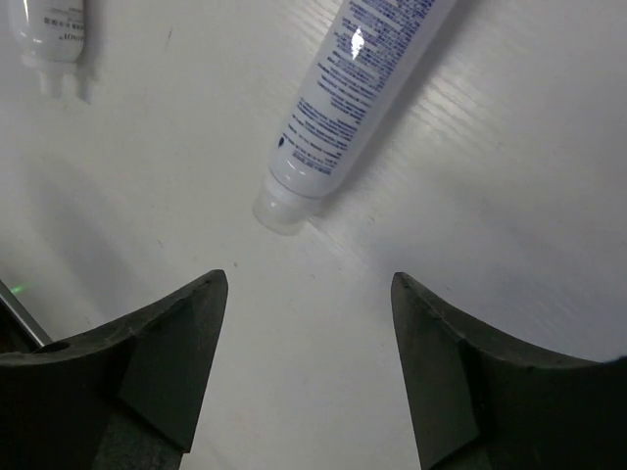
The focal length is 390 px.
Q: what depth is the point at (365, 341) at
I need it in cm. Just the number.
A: 24.9
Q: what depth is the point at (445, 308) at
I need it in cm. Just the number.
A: 10.4
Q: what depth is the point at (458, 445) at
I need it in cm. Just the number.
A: 8.0
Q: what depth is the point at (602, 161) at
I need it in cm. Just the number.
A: 16.9
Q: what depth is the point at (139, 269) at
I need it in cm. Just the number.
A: 33.5
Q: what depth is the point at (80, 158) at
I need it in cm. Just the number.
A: 33.2
